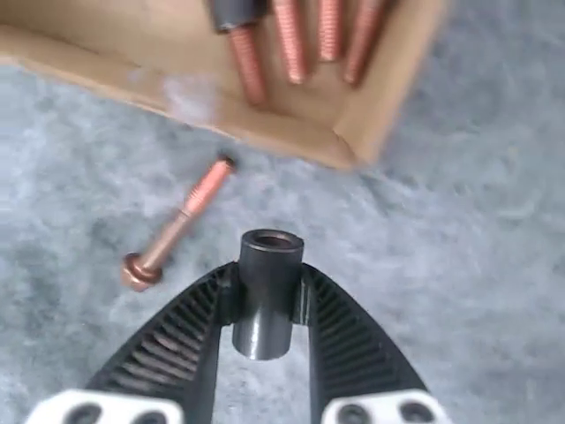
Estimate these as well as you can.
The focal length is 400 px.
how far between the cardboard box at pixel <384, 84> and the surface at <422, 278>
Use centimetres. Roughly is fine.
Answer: 10 centimetres
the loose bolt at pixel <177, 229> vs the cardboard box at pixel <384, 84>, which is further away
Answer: the loose bolt
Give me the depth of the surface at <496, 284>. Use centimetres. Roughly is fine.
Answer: 19 centimetres
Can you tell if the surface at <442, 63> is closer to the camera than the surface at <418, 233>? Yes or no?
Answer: yes
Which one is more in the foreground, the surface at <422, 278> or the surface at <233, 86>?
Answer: the surface at <233, 86>
